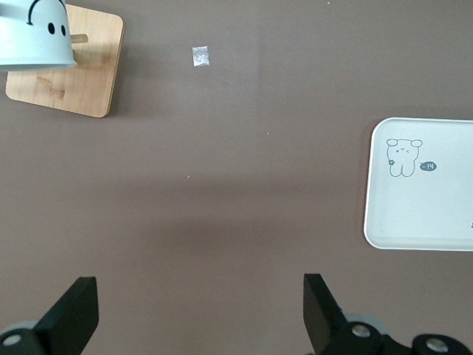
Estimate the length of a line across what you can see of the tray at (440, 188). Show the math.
Physical size ~ 21.8 cm
Edges: (437, 249), (440, 120)
Apparent size = sqrt((440 - 437)**2 + (249 - 120)**2) = 129 px
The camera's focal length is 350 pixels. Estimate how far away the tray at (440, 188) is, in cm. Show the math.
Distance from the camera = focal length * physical size / apparent size = 350 * 21.8 / 129 = 59.1 cm
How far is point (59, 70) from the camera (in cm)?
54.1
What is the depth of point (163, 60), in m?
0.55
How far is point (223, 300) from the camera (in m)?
0.60
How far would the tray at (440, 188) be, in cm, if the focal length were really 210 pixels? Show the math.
Distance from the camera = focal length * physical size / apparent size = 210 * 21.8 / 129 = 35.5 cm
